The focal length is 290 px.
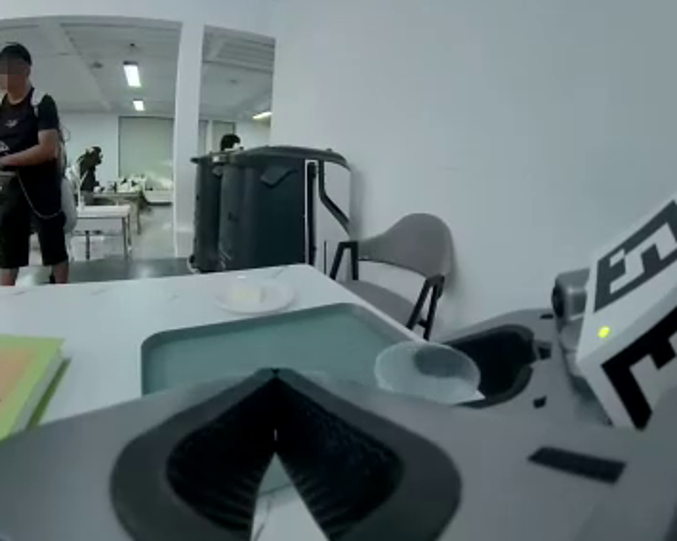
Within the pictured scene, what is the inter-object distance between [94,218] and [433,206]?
9.190 ft

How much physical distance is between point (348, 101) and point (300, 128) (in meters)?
0.603

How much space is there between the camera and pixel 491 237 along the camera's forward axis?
118.2 centimetres

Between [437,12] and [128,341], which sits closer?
[128,341]

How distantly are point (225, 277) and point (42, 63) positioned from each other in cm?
479.6

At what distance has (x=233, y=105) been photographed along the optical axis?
4356 millimetres

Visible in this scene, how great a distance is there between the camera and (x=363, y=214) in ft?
5.725

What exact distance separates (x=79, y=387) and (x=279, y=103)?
2758mm

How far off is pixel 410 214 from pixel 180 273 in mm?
2006

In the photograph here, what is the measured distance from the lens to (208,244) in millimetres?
1942

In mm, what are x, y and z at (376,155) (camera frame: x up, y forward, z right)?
(659, 1596, 238)

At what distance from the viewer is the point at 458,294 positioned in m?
1.336

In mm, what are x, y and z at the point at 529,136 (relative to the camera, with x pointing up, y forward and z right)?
(486, 986, 764)

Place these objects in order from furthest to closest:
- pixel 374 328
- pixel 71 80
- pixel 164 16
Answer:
pixel 71 80
pixel 164 16
pixel 374 328

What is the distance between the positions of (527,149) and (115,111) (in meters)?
6.048

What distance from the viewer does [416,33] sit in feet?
3.991

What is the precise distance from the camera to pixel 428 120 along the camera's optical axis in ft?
4.283

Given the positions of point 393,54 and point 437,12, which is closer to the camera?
point 437,12

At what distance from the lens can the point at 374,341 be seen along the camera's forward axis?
16.84 inches

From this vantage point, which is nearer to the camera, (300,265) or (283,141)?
(300,265)

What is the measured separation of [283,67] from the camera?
2.234 m

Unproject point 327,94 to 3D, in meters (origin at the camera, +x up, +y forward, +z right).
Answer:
(1.263, 1.839, -0.037)

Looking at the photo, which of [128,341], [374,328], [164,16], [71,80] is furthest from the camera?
[71,80]
